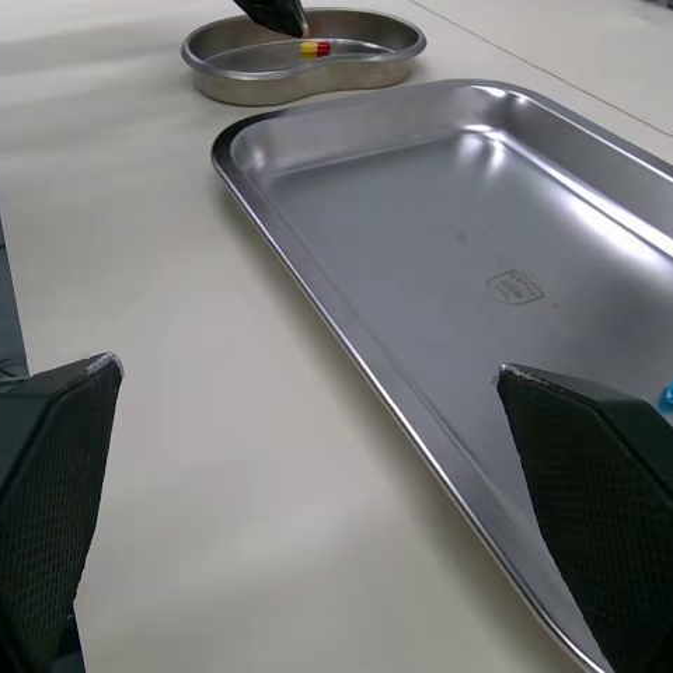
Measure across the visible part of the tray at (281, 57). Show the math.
Real span ≈ 16.4 cm
Edges: (190, 65), (424, 46)
Apparent span = √((424 − 190)² + (65 − 46)²) = 235 px
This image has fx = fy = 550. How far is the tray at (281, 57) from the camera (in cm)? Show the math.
Depth = focal length × real span ÷ apparent span = 550 × 16.4 ÷ 235 = 38.4 cm
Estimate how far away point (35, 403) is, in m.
0.072
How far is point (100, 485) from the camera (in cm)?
8.9
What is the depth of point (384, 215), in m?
0.280
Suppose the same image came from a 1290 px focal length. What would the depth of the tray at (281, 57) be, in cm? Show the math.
Depth = focal length × real span ÷ apparent span = 1290 × 16.4 ÷ 235 = 90.0 cm
